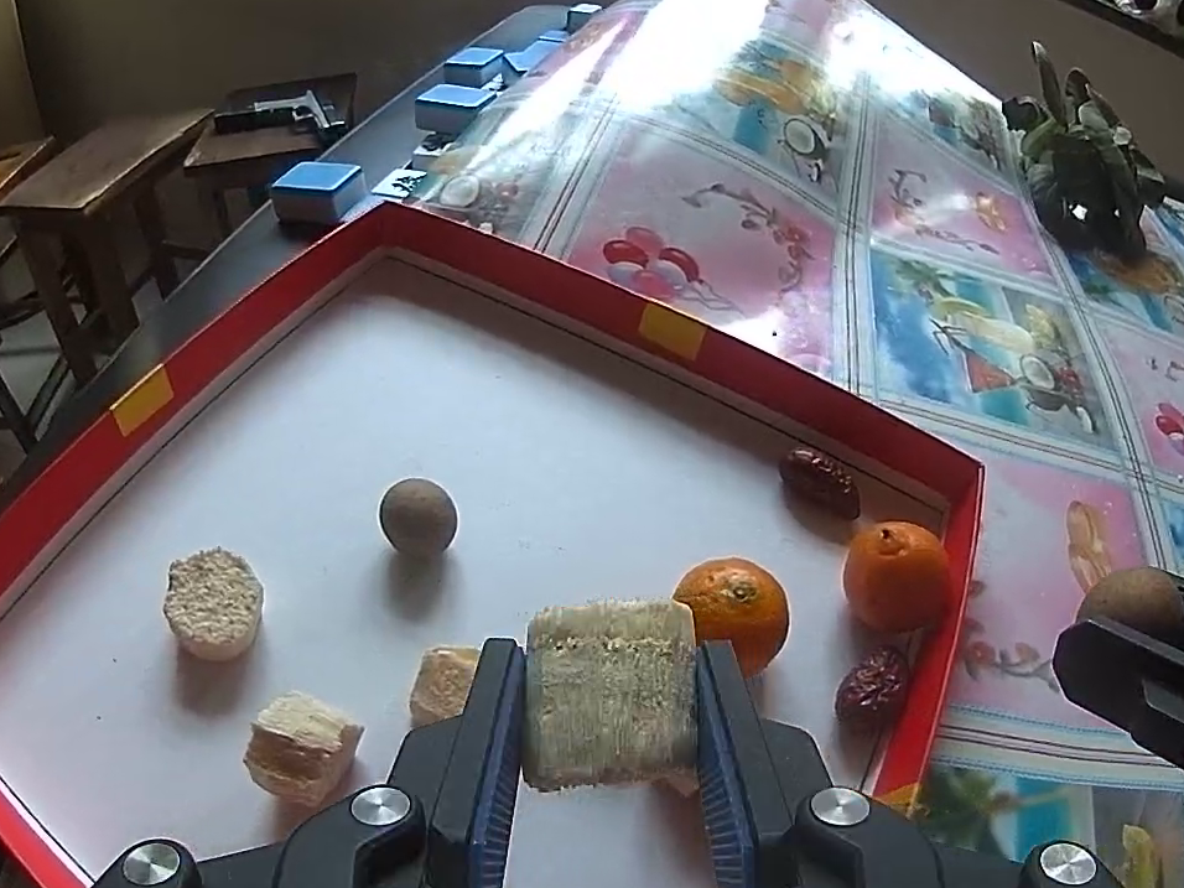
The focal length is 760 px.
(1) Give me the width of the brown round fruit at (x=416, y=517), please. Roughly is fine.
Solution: Roughly 2 cm.
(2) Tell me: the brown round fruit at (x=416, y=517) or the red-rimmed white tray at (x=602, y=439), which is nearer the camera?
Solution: The brown round fruit is closest.
